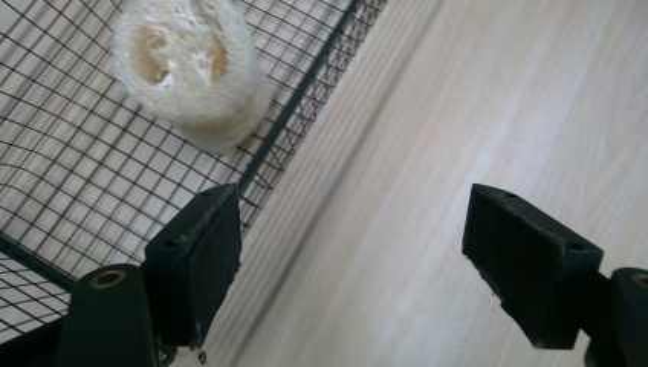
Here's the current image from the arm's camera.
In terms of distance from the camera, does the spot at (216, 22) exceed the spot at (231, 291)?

no

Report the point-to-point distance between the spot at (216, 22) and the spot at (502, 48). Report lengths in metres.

~0.194 metres

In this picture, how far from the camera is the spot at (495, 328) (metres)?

~0.201 metres

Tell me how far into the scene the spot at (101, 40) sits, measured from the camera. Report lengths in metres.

~0.225 metres

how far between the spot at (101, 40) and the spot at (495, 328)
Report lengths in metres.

~0.318 metres

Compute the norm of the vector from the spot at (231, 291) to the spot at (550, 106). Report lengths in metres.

~0.243 metres

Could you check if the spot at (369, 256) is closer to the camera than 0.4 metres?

yes

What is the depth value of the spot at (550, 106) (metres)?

~0.224 metres

